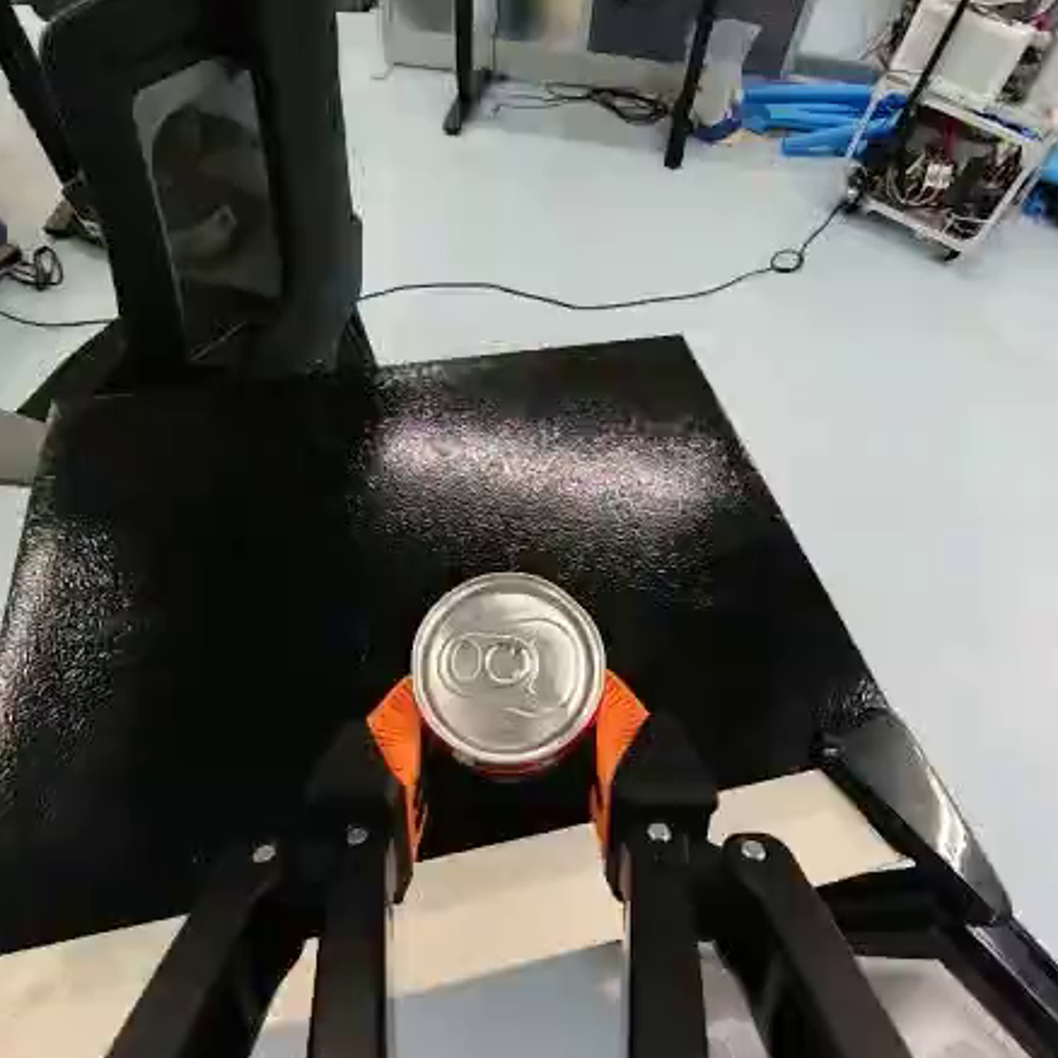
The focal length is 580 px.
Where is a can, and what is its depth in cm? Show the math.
Pixel: (506, 650)
Endpoints: (440, 738), (576, 602)
Apparent size = √((576 - 440)² + (738 - 602)²) = 192 px
Actual size ≈ 5.8 cm
Distance from the camera = focal length × actual size / apparent size = 580 × 5.8 / 192 = 17.5 cm
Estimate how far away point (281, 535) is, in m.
0.359
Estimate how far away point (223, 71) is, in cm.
43.9
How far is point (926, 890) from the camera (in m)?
0.278
